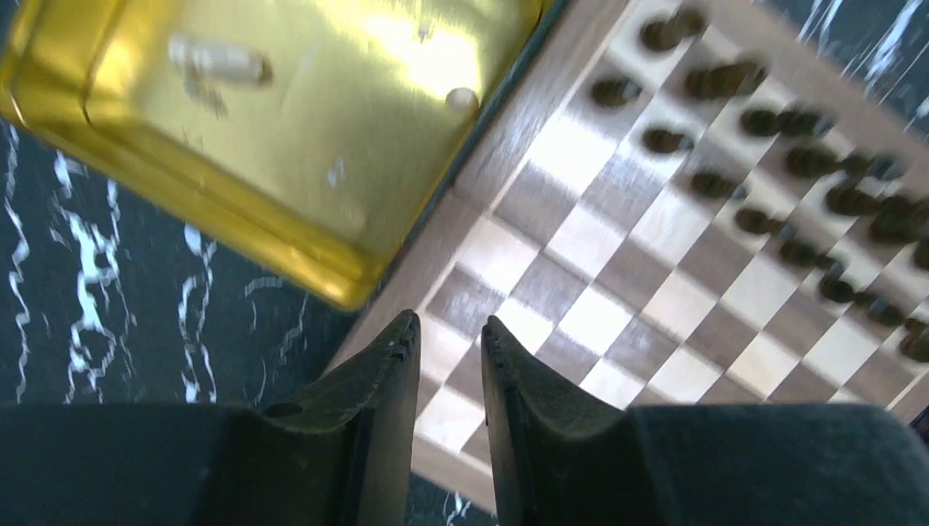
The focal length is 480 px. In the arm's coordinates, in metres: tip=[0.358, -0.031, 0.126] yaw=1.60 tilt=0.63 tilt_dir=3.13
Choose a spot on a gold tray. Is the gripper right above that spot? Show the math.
Gold tray: at (291, 152)
Spot straight below the gripper: (445, 260)
Offset right in the image ≈ -0.077 m
Offset up in the image ≈ 0.051 m
Image right, in the arm's axes = (cos(yaw), sin(yaw)) = (cos(1.60), sin(1.60)) = (-0.029, 1.000)
Image up, in the arm's axes = (-sin(yaw), cos(yaw)) = (-1.000, -0.029)
Move = offset right × image right + offset up × image up = -0.077 × (-0.029, 1.000) + 0.051 × (-1.000, -0.029) = (-0.049, -0.078) m
Goal = tip + move = (0.358, -0.031) + (-0.049, -0.078) = (0.309, -0.109) m
Length of the move = √((-0.049)² + (-0.078)²) = 0.092 m
Lined up (within 0.02 m)? 0.092 ≥ 0.02, so no
